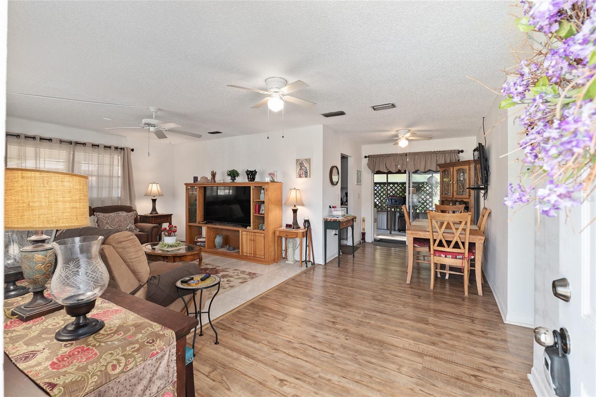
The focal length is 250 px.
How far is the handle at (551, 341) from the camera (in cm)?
70.5
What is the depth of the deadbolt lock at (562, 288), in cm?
69.8
